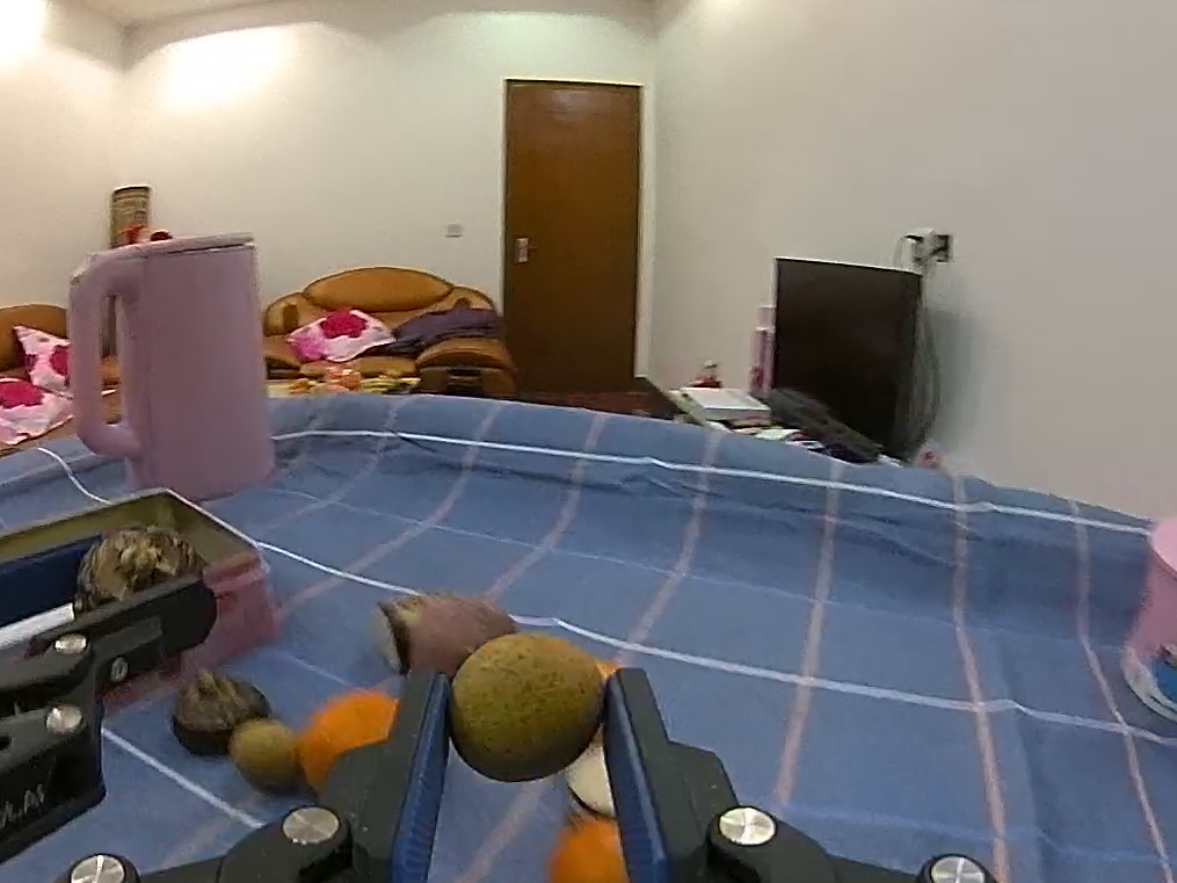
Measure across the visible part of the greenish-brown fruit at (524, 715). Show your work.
Real size ~ 2.4 cm
Opposite edges: (518, 780), (532, 634)
Size in the image = sqrt((532 - 518)**2 + (780 - 634)**2) = 147 px
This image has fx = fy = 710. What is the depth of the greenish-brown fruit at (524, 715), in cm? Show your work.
Depth = focal length * real size / size in the image = 710 * 2.4 / 147 = 11.6 cm
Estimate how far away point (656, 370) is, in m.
4.39
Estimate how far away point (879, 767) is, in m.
0.25
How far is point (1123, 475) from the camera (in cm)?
91.8
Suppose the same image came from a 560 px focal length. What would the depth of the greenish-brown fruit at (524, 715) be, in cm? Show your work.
Depth = focal length * real size / size in the image = 560 * 2.4 / 147 = 9.1 cm
